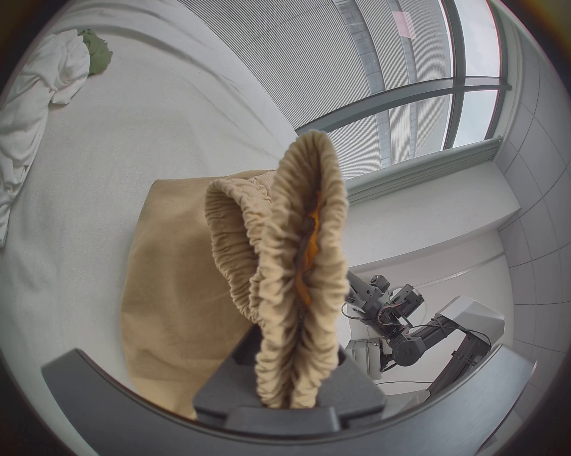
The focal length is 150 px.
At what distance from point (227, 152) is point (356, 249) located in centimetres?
181.3

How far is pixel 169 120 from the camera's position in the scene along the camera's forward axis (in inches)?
7.50

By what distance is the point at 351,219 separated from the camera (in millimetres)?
1844

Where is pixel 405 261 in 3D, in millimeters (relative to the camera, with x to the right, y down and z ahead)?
(1704, 483, 1802)

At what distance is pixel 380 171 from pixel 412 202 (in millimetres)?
597

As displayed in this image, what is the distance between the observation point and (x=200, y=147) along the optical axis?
9.66 inches

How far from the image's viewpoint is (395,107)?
848 millimetres

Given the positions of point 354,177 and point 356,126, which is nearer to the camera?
point 356,126

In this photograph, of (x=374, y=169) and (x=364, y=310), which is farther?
(x=374, y=169)

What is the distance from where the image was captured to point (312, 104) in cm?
98.0

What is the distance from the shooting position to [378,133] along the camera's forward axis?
108.3 cm

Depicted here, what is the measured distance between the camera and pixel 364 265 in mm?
1762

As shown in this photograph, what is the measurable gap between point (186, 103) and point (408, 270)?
2632 mm

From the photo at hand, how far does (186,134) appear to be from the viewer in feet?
0.723

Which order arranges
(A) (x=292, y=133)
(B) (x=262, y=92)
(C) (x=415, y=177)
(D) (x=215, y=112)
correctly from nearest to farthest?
(D) (x=215, y=112) → (B) (x=262, y=92) → (A) (x=292, y=133) → (C) (x=415, y=177)

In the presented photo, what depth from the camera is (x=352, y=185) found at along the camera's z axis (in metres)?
1.544

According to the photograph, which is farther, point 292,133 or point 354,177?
point 354,177

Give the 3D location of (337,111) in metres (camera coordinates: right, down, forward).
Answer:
(0.413, -0.933, 1.011)

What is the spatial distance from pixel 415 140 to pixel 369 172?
590 mm

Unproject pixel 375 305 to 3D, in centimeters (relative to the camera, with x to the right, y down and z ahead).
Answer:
(16.9, 14.5, 24.4)

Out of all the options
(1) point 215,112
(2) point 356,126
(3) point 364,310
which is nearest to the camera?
(3) point 364,310

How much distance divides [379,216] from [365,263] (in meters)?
0.592

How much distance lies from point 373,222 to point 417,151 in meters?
0.957
